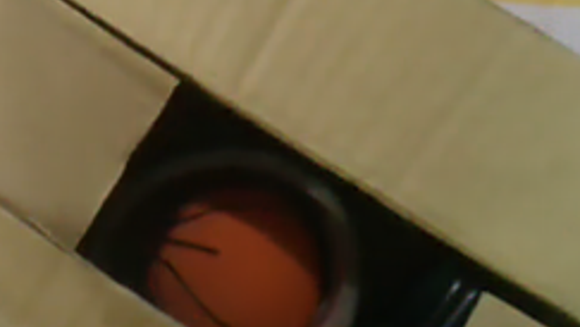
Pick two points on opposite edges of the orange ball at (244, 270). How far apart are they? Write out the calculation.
Physical size ≈ 5.4 cm
Edges: (174, 223), (315, 317)
Size in the image = √((315 − 174)² + (317 − 223)²) = 169 px
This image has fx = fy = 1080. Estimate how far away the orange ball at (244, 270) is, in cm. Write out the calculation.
Depth = focal length × physical size ÷ size in the image = 1080 × 5.4 ÷ 169 = 34.5 cm
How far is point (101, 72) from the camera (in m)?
0.254
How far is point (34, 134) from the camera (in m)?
0.256
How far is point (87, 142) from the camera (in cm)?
25.4
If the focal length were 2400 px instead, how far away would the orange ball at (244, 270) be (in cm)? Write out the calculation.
Depth = focal length × physical size ÷ size in the image = 2400 × 5.4 ÷ 169 = 76.7 cm
